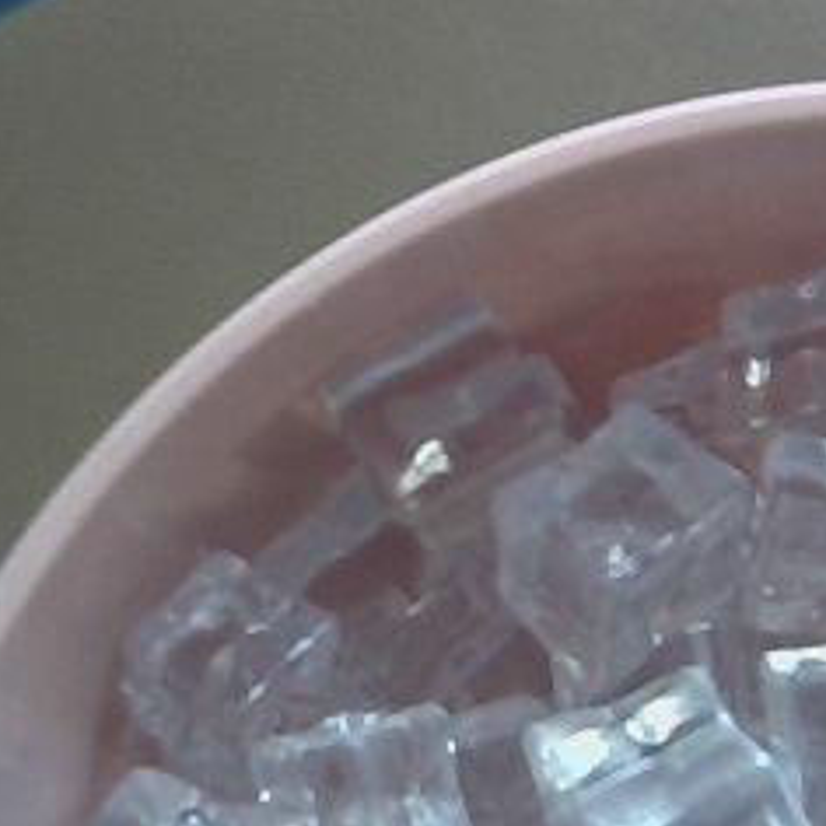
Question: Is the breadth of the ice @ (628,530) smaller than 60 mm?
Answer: yes

